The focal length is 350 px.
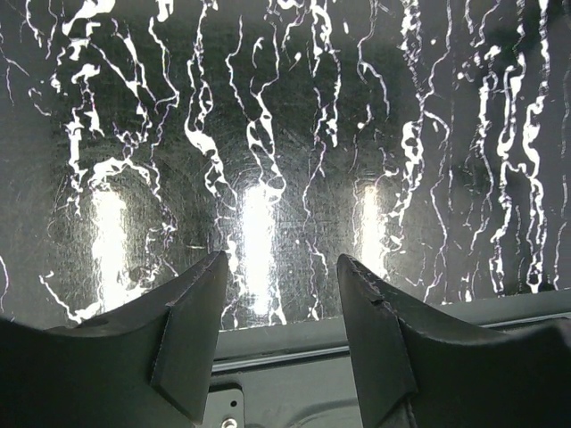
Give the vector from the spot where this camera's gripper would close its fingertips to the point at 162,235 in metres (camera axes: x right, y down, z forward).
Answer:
(-0.106, -0.003, 0.154)

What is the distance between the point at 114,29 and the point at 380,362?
317 mm

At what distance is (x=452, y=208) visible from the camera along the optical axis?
0.389 metres

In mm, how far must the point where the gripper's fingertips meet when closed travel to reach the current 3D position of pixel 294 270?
194

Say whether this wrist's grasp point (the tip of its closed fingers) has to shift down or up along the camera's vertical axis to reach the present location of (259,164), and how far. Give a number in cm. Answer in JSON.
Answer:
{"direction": "up", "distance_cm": 6.8}

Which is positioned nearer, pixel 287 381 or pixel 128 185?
pixel 128 185

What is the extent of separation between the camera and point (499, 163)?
1.325 feet

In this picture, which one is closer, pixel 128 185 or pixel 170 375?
pixel 170 375

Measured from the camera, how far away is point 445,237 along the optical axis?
15.34 inches

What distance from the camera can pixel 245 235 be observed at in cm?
32.4

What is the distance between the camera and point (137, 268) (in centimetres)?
29.9

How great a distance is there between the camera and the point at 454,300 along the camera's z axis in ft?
1.313

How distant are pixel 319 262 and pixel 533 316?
0.310 meters

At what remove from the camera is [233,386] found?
1.077ft

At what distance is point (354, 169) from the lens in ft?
1.151

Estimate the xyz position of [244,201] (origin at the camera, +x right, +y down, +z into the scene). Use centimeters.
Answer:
(-3.9, -1.4, 32.1)

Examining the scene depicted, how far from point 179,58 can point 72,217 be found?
160 millimetres

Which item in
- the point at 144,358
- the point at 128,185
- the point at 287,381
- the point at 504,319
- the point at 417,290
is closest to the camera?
the point at 144,358

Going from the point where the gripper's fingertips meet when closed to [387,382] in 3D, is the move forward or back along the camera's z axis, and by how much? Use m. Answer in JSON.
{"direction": "back", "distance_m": 0.069}

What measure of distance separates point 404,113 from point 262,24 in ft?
0.548

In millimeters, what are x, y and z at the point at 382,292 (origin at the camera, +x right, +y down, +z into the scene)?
(27, 21, 100)

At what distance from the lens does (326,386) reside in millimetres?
357

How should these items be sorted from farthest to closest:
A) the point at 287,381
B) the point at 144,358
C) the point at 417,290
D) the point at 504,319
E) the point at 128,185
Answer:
the point at 504,319 > the point at 417,290 > the point at 287,381 > the point at 128,185 > the point at 144,358

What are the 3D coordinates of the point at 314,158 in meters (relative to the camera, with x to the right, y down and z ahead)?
(0.027, -0.057, 0.338)

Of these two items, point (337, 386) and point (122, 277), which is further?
point (337, 386)

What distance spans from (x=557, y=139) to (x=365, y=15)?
0.291 meters

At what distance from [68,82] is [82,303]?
7.10 inches
